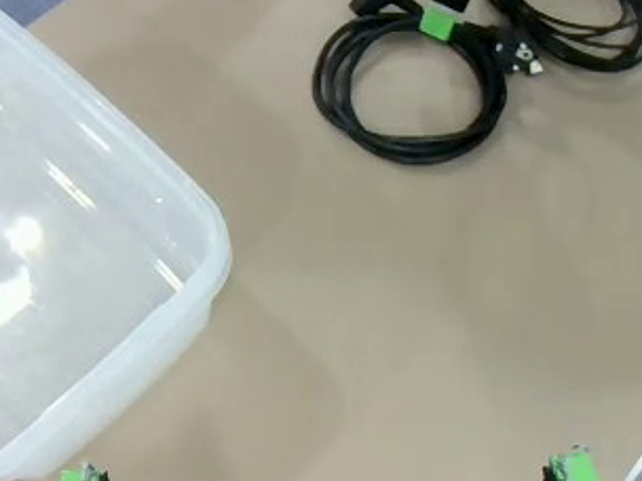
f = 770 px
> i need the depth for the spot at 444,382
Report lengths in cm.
49.7 cm
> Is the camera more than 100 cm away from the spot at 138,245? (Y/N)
N
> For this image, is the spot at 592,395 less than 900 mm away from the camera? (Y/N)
Y
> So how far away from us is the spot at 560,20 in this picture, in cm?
65.8 cm
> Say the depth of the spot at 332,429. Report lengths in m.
0.478 m
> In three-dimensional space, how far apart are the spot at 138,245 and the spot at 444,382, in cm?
22.8 cm
